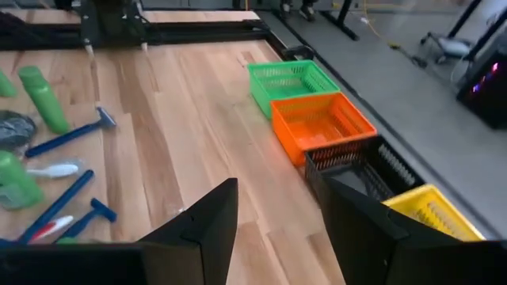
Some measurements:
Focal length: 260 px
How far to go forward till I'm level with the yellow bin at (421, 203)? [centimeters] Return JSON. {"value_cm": 21.6}
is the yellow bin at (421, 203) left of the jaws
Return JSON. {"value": false}
